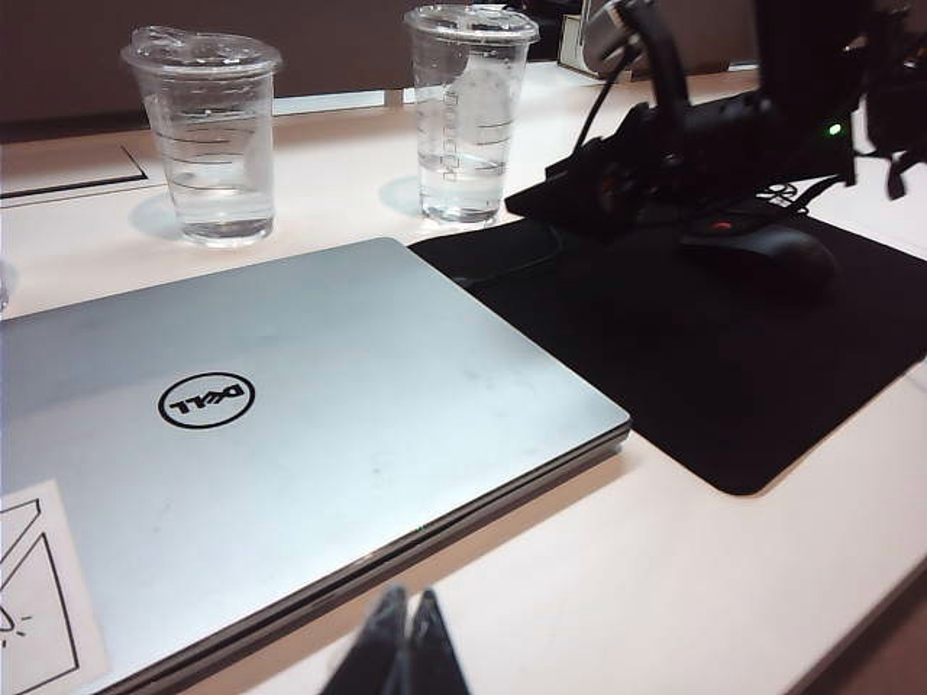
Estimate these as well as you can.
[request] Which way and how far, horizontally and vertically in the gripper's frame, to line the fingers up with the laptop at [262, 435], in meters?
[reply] 0.084 m left / 0.090 m down
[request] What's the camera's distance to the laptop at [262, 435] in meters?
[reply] 0.283 m
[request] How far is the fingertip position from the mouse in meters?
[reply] 0.442 m
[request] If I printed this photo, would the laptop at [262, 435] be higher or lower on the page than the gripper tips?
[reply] higher
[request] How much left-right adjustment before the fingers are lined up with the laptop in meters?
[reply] 0.084 m left
